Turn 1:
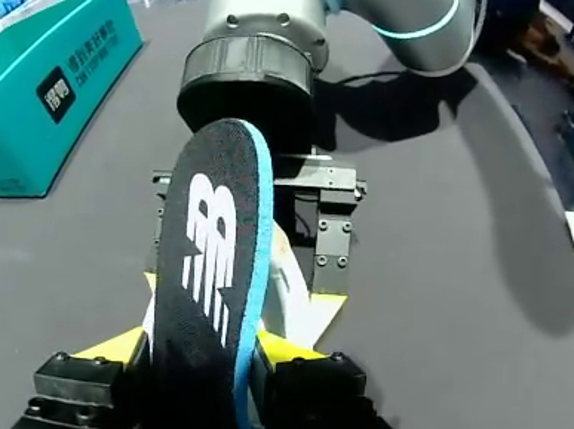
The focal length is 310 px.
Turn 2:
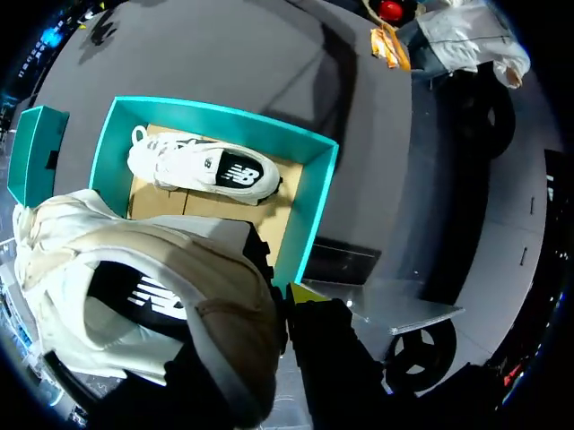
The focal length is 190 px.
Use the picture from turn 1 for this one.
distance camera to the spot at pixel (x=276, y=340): 105 mm
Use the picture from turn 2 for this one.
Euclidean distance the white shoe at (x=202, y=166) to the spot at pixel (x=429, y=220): 1956 mm
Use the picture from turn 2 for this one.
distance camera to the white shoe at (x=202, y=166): 248 mm
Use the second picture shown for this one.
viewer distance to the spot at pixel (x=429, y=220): 1410 mm
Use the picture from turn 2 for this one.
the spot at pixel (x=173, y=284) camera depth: 72 mm
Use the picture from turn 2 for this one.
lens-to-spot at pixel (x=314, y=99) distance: 366 mm
